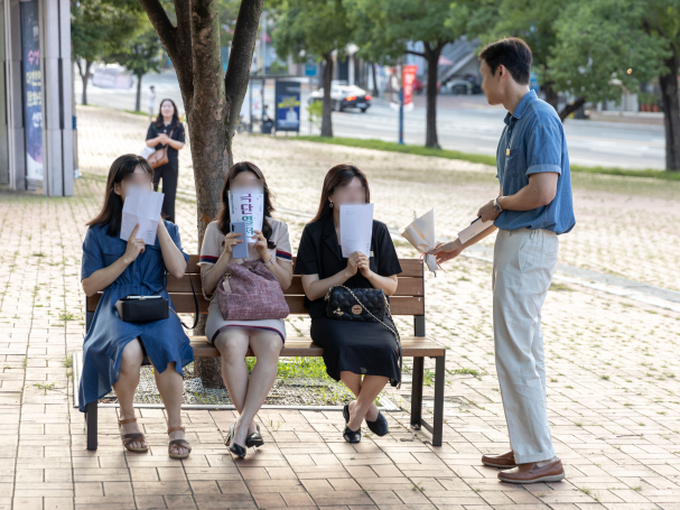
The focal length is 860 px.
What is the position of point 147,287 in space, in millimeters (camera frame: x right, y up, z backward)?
(-958, -162, -4258)

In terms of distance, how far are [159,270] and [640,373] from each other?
3594 millimetres

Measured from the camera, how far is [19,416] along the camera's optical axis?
4.48 metres

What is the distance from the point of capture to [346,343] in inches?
164

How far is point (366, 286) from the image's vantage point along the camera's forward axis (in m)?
4.43

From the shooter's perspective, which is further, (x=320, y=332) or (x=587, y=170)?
(x=587, y=170)

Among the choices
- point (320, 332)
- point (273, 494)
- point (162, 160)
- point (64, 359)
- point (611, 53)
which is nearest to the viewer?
point (273, 494)

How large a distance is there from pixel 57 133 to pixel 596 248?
872cm

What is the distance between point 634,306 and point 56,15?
1008cm

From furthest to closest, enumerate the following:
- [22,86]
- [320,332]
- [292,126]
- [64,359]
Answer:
[292,126] > [22,86] > [64,359] > [320,332]

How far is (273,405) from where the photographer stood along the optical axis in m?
4.95

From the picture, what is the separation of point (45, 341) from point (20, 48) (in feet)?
35.1

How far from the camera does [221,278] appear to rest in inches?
171

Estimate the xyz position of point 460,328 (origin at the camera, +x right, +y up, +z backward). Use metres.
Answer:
(1.01, -0.62, -7.20)

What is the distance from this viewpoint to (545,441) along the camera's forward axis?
3957 millimetres

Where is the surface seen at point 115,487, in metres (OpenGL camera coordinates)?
(-0.96, -0.99, -3.65)

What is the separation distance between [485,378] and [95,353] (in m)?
2.80

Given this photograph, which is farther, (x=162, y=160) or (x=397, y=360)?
(x=162, y=160)

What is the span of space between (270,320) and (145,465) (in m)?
0.92

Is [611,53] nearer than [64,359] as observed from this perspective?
No

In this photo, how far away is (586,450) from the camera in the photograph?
4476mm

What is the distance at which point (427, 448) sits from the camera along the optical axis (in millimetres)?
4402

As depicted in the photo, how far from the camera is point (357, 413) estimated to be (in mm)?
4325
